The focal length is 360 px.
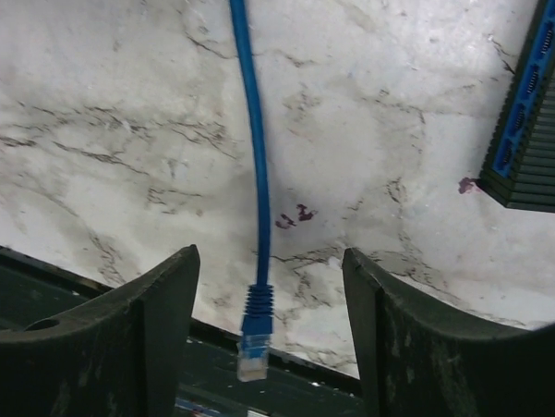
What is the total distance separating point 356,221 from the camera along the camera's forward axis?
18.4cm

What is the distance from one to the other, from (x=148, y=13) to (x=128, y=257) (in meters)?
0.126

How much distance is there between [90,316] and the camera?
8.2 cm

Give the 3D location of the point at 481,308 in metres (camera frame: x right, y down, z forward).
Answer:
(0.115, 0.056, 0.200)

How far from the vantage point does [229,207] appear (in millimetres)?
187

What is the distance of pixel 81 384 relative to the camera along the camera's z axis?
0.066 metres

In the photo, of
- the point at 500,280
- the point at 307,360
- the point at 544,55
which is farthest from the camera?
the point at 307,360

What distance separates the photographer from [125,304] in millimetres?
89

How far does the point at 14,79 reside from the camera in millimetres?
168

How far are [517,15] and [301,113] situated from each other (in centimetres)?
9.3

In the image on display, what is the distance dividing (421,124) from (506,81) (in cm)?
3.8

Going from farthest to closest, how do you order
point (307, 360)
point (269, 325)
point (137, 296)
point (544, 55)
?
point (307, 360)
point (269, 325)
point (544, 55)
point (137, 296)

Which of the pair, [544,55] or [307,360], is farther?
[307,360]

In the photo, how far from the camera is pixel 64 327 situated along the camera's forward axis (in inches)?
2.86

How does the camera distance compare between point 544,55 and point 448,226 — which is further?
point 448,226

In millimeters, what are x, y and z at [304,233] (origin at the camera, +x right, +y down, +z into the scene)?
(14, 13, 189)

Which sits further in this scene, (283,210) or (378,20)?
(283,210)

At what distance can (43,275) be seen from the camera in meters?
0.218

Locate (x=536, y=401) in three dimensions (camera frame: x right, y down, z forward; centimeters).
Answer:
(2.9, 2.2, 4.0)

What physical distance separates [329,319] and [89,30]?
0.621 feet

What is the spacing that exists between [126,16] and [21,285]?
0.565 feet

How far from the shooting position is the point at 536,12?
13.8 cm

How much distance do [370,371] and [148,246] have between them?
141mm
